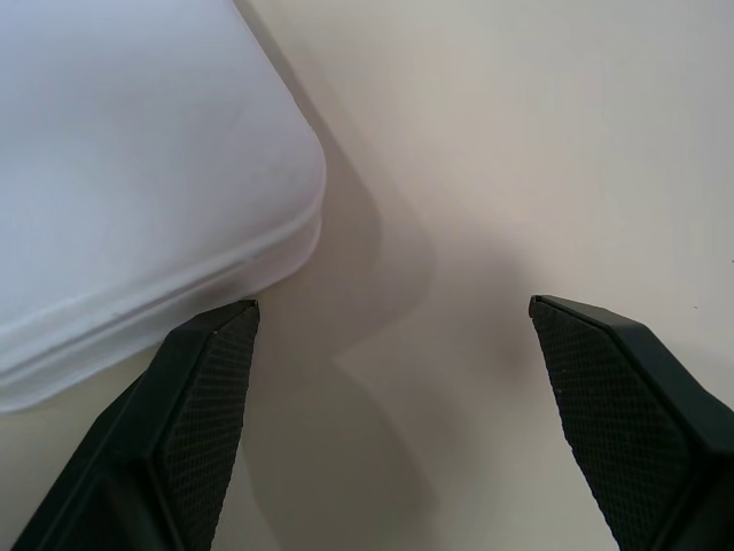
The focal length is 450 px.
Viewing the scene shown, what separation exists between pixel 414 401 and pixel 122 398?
0.062 meters

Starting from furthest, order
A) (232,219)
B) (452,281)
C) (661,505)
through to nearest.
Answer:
(452,281), (232,219), (661,505)

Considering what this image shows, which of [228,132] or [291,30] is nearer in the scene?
[228,132]

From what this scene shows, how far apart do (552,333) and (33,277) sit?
9.6 centimetres

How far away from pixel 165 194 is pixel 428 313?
6.4 centimetres

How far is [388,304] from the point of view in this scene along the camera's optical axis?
110 mm

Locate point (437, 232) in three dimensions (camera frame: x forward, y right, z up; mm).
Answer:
(119, 20, 11)

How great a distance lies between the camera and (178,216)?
0.082m

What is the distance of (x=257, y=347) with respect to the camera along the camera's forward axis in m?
0.100

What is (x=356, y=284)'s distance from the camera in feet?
0.364

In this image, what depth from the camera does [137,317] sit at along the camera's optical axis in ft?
0.265

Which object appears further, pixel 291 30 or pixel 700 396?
pixel 291 30

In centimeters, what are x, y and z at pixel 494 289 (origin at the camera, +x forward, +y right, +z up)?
(11.5, 3.4, -0.4)

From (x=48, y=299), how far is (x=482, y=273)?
9.3 cm

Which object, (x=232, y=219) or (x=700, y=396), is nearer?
(x=700, y=396)

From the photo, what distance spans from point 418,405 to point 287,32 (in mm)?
110

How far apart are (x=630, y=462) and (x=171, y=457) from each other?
65 mm

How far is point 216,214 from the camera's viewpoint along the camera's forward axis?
8.3 centimetres

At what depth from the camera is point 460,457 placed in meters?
0.099

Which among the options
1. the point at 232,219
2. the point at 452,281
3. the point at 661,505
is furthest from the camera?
the point at 452,281

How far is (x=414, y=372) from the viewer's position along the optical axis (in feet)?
0.345

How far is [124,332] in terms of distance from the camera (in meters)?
0.083

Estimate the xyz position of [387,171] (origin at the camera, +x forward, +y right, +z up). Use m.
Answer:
(0.123, 0.007, 0.028)
